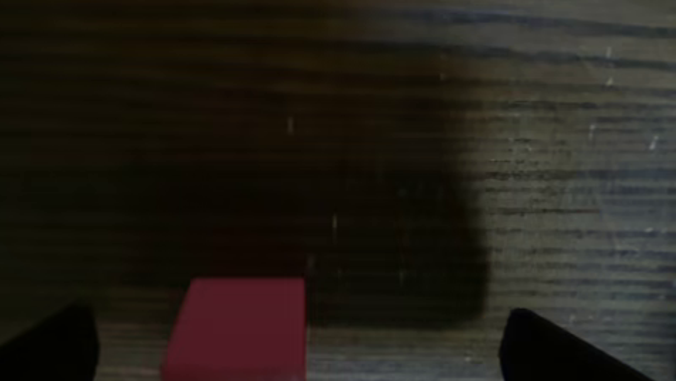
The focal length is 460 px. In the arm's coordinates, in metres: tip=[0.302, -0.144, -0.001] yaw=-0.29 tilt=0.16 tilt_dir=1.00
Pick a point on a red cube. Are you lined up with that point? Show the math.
Red cube: at (235, 341)
Where the gripper would land: (295, 336)
Offset right in the image: about -0.012 m
Offset up in the image: about 0.005 m
Image right, in the arm's axes = (cos(yaw), sin(yaw)) = (cos(-0.29), sin(-0.29)) = (0.958, -0.286)
Image up, in the arm's axes = (-sin(yaw), cos(yaw)) = (0.286, 0.958)
Move = offset right * image right + offset up * image up = -0.012 * (0.958, -0.286) + 0.005 * (0.286, 0.958) = (-0.010, 0.008) m
Goal = tip + move = (0.302, -0.144) + (-0.010, 0.008) = (0.292, -0.136) m
Length of the move = sqrt((-0.010)^2 + 0.008^2) = 0.013 m
Lined up (within 0.02 m)? 0.013 < 0.02, so yes
